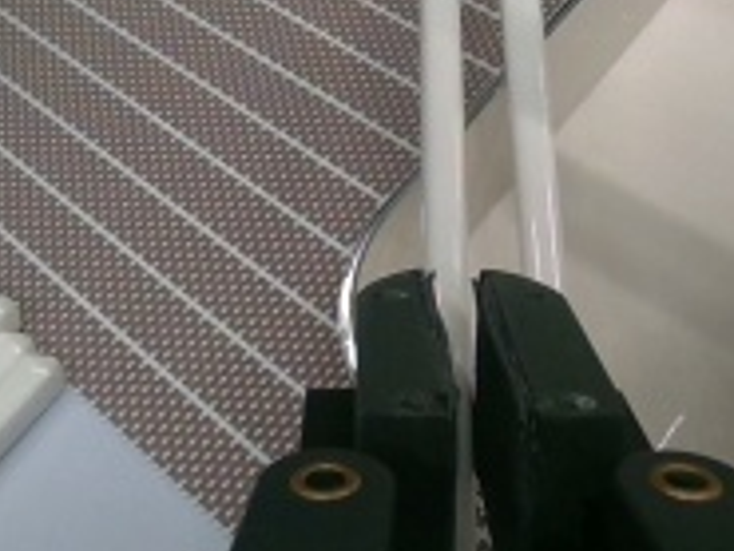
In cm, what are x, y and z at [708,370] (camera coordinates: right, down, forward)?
(5.5, 1.5, 13.7)

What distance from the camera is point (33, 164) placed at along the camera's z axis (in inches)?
7.11

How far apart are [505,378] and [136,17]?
0.151 m

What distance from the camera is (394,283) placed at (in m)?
0.103

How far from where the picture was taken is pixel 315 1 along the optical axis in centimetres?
19.3

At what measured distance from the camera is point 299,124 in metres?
0.176

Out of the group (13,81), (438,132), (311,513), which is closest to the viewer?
(311,513)

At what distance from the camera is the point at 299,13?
0.630ft

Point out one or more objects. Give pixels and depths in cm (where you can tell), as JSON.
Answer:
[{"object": "striped brown placemat", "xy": [140, 73], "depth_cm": 18.9}, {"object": "thin white chopstick", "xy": [434, 57]}, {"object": "white dish", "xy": [712, 156], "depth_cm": 15.7}]

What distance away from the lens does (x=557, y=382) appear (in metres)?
0.078

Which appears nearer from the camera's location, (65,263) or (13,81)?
(65,263)

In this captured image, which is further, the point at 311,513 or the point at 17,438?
the point at 17,438

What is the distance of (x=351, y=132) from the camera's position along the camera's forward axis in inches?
6.82

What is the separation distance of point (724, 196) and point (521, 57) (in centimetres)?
4.8

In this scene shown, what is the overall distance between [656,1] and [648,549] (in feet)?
0.461

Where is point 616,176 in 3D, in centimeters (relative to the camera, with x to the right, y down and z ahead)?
(4.6, -1.8, 15.7)

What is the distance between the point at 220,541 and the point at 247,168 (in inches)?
2.87

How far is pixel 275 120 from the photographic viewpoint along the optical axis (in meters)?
0.177
